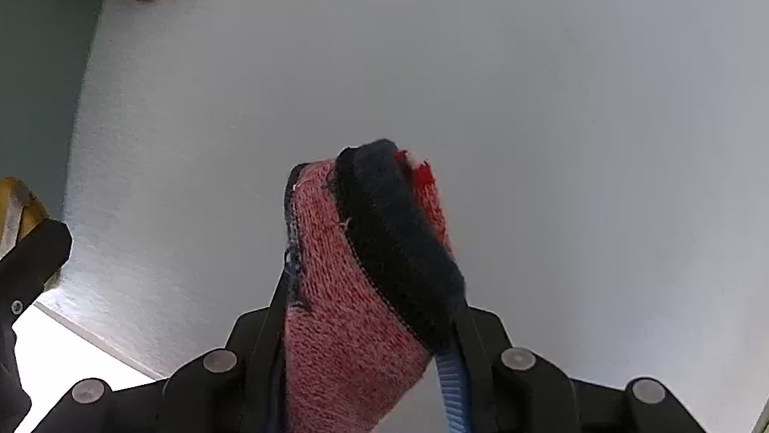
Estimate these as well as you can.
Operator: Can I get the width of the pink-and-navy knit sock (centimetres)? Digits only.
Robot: 3.3
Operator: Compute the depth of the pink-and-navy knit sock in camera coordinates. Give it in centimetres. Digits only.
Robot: 8.4
